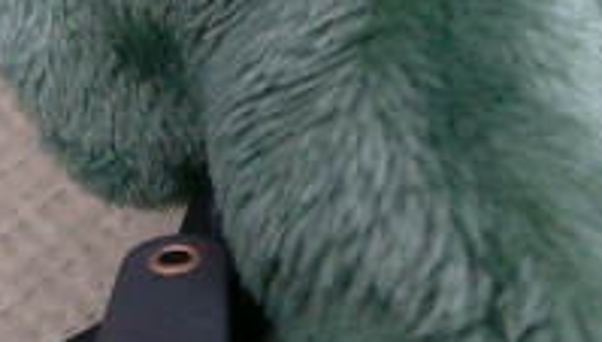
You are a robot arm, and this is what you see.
Query: I want to know how far the plush toy at column 406, row 52 is from the camera.
Result: 67 mm
Query: Camera distance of the spot at pixel column 297, row 183?
Result: 69 mm
Query: Say whether the spot at pixel column 370, row 292 is located less than 90 mm from the camera that shot this. Answer yes or no.
Result: yes
Query: Work out how far the plush toy at column 406, row 52 is from the spot at pixel column 370, row 292.
Result: 24 mm
Query: At what distance from the camera does the spot at pixel column 440, row 89 appear?
Result: 66 mm
Query: Between the spot at pixel column 543, row 298 and the spot at pixel column 71, row 80, which is at greater depth?
Result: the spot at pixel column 71, row 80
